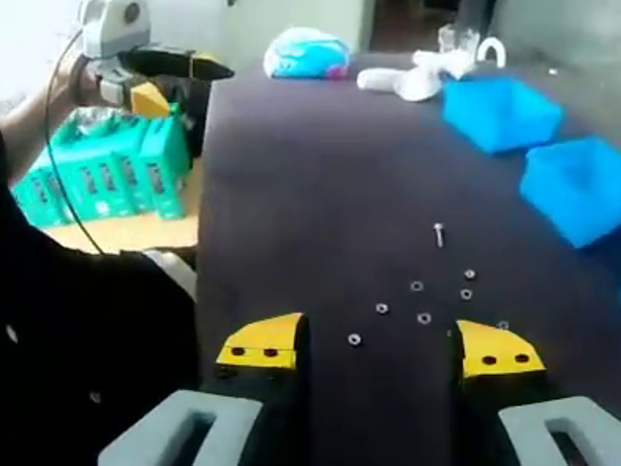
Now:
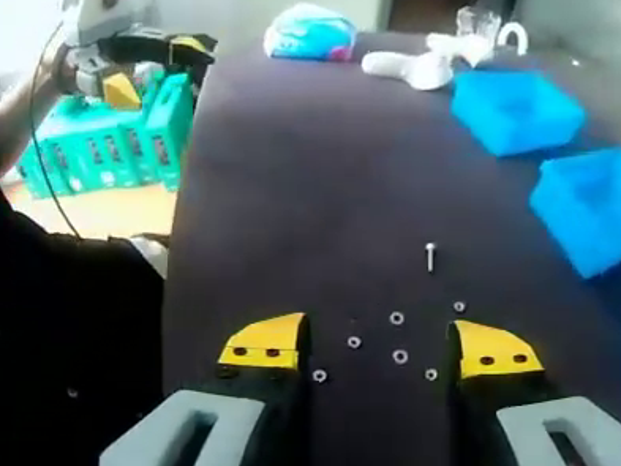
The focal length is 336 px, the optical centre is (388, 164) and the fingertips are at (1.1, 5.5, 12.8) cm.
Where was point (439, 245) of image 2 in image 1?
[445, 226]
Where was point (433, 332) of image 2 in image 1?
[437, 320]
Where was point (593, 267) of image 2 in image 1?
[583, 238]
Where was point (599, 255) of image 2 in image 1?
[588, 227]
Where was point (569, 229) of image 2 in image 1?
[558, 206]
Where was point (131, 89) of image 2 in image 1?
[161, 98]
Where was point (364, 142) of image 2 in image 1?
[366, 148]
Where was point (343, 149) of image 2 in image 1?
[348, 153]
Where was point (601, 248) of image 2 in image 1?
[589, 221]
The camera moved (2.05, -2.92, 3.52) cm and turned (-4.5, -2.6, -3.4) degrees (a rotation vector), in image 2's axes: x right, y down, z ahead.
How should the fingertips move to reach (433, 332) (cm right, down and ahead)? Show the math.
Same point in image 1: (437, 320)
Lens distortion: too large to triangulate
Depth ≈ 21.7 cm
Right of the camera ≈ 3.2 cm
Down from the camera ≈ 12.0 cm
From the fingertips = (right, down, depth) − fingertips = (3.2, 12.0, 21.7) − (1.1, 5.5, 12.8) = (2.1, 6.5, 8.9) cm
Between the fingers? no
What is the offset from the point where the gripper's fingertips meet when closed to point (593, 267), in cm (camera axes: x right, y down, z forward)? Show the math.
Same point in image 1: (583, 238)
Lens distortion: too large to triangulate
Depth ≈ 25.6 cm
Right of the camera ≈ 18.8 cm
Down from the camera ≈ 9.5 cm
From the fingertips = (right, down, depth) − fingertips = (18.8, 9.5, 25.6) − (1.1, 5.5, 12.8) = (17.7, 4.0, 12.8) cm
Between the fingers? no
